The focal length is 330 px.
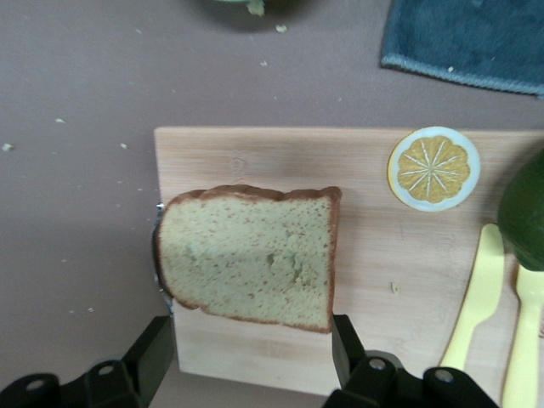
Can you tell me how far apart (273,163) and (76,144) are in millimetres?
182

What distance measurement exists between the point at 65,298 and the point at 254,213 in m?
0.250

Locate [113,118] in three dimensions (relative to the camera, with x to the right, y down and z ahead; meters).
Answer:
(-0.136, -0.074, 0.278)

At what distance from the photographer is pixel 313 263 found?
0.810ft

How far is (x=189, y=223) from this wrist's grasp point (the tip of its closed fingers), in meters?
0.118

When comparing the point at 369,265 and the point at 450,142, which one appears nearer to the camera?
the point at 450,142

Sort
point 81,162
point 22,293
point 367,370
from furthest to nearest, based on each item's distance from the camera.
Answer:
1. point 22,293
2. point 81,162
3. point 367,370

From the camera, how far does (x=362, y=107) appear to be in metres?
0.235

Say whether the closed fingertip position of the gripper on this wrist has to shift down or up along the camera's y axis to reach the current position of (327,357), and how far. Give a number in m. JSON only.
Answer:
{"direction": "down", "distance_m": 0.074}

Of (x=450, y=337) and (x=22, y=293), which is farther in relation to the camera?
(x=22, y=293)

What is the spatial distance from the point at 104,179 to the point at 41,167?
0.068 meters

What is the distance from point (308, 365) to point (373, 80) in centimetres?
24.4

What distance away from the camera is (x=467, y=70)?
21.2cm

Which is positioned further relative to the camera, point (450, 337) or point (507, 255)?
point (450, 337)

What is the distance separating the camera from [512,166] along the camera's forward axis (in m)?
0.216

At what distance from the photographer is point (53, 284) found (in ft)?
1.131

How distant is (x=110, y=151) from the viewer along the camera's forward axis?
28.7cm

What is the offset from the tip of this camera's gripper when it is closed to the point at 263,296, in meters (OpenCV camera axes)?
(0.002, 0.014, 0.101)

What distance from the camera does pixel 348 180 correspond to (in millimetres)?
241

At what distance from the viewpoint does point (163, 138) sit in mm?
260

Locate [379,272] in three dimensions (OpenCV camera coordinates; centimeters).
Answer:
(8.2, 5.2, 25.5)

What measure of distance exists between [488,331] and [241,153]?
233 millimetres

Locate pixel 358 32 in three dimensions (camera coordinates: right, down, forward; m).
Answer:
(0.057, -0.118, 0.223)

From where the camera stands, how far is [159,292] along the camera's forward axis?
32.0 centimetres

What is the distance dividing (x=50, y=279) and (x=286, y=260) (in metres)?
0.265

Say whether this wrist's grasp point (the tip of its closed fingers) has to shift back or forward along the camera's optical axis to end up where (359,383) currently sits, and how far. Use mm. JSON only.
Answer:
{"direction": "back", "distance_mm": 66}

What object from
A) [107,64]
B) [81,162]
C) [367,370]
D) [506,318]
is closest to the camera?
[367,370]
